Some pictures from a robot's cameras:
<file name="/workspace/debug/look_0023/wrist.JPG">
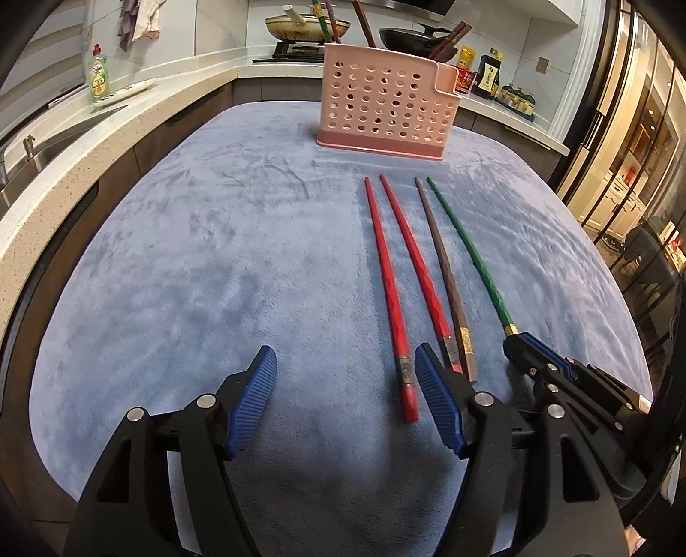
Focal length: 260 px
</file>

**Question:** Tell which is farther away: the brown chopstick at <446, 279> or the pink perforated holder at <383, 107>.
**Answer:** The pink perforated holder

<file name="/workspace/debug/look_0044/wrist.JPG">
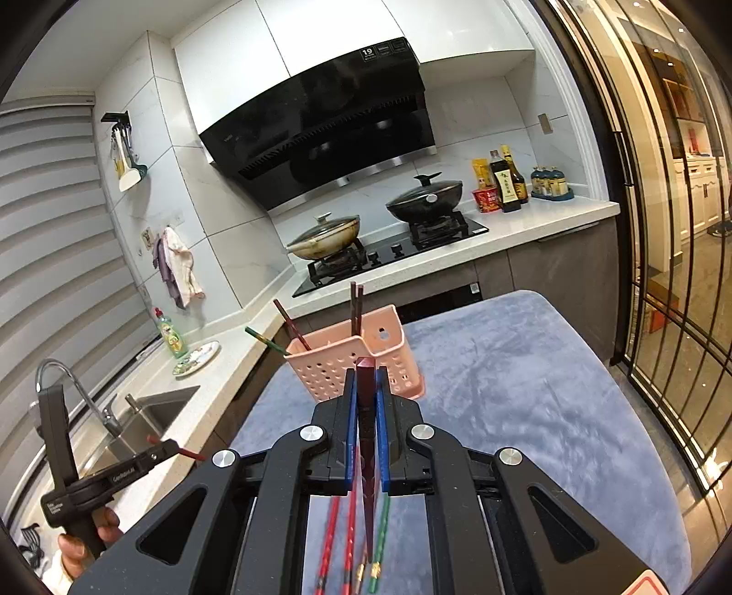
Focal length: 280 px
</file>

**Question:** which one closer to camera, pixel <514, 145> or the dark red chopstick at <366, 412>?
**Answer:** The dark red chopstick at <366, 412>

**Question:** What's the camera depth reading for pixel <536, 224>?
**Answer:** About 775 millimetres

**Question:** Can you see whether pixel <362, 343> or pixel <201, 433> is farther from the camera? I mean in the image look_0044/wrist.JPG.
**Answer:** Pixel <201, 433>

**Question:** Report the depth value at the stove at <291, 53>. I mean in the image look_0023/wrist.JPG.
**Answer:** About 677 millimetres

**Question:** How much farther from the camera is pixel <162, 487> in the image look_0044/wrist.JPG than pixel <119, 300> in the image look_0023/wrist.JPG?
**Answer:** 179 millimetres

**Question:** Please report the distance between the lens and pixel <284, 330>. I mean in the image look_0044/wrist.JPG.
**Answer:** About 962 millimetres

